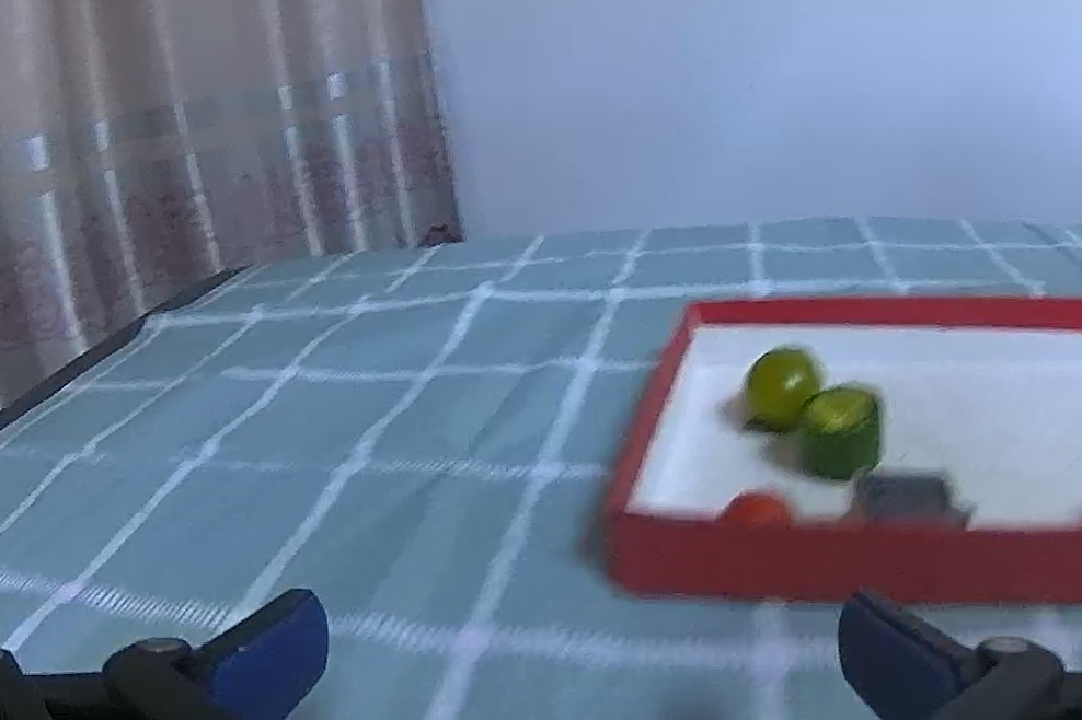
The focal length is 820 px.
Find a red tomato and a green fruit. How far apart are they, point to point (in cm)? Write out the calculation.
Red tomato: at (756, 510), depth ≈ 24.6 cm
Green fruit: at (780, 386), depth ≈ 31.7 cm
Difference in the image plane ≈ 4.6 cm
Depth difference = 31.7 - 24.6 = 7.1 cm
Straight-line distance = sqrt(difference in the image plane^2 + depth difference^2) = sqrt(4.6^2 + 7.1^2) = 8.5 cm
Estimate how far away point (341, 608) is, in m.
0.257
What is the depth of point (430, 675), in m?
0.226
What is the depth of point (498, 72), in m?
1.217
